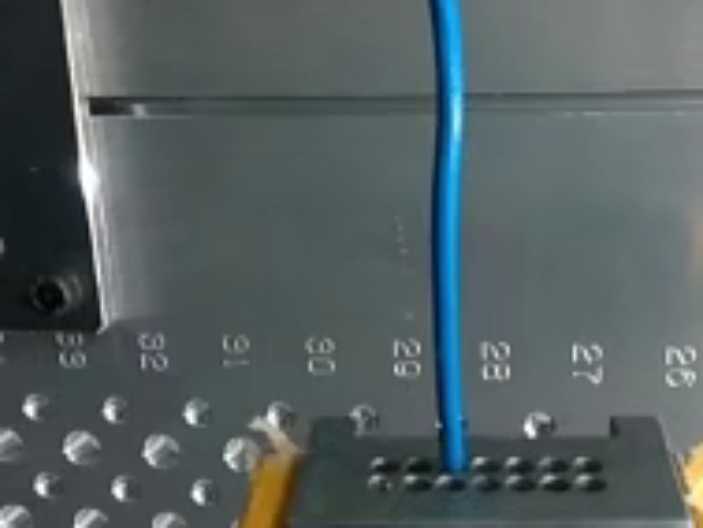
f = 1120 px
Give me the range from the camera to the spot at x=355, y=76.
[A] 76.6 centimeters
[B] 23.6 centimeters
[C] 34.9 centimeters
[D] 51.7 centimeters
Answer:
B
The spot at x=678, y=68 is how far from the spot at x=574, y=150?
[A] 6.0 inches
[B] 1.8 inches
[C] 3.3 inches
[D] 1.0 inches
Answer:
D
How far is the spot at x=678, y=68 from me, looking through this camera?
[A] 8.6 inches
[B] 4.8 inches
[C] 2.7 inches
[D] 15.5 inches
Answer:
A
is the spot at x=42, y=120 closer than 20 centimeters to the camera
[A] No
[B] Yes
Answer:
A
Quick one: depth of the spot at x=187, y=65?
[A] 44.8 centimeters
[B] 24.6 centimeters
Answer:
B
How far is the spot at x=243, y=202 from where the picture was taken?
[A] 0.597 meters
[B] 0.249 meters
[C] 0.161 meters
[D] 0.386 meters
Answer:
B
